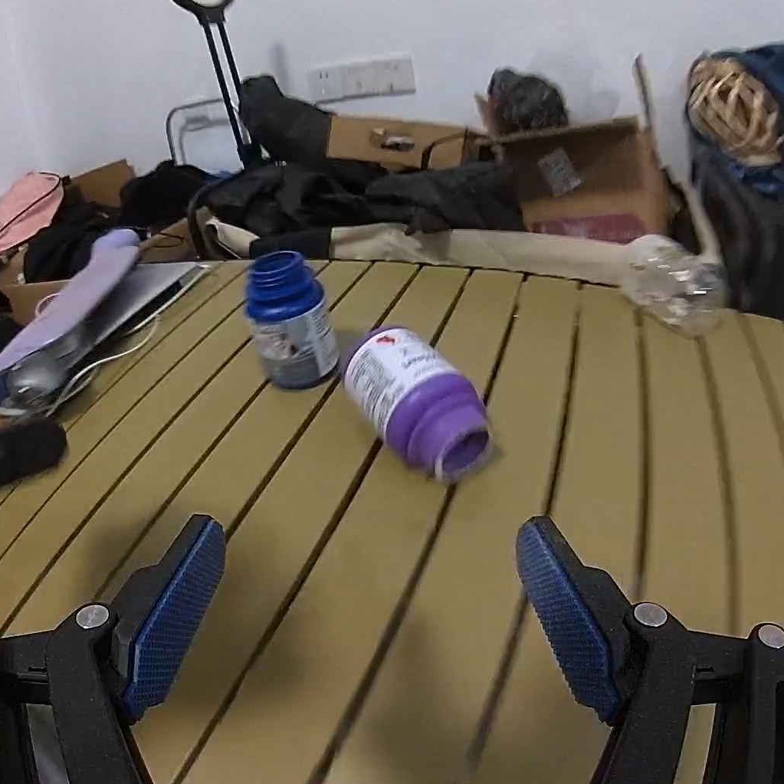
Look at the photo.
1. Which direction should the purple cup-like bottle at 413,402 be nudged, right or left, to bring it sideways toward the dark blue bottle at 290,333 in the picture?
left
2. Which side of the purple cup-like bottle at 413,402, right or left in the camera view, faces away from the dark blue bottle at 290,333?
right
